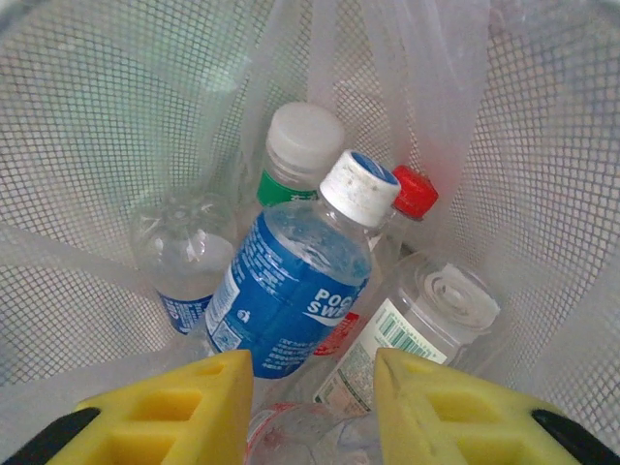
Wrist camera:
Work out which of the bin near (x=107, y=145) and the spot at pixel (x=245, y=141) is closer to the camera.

the bin near (x=107, y=145)

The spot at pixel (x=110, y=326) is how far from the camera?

22.7 cm

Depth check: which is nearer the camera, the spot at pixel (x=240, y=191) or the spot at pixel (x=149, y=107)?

the spot at pixel (x=149, y=107)

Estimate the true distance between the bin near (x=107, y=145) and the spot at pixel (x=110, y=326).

11.1 cm

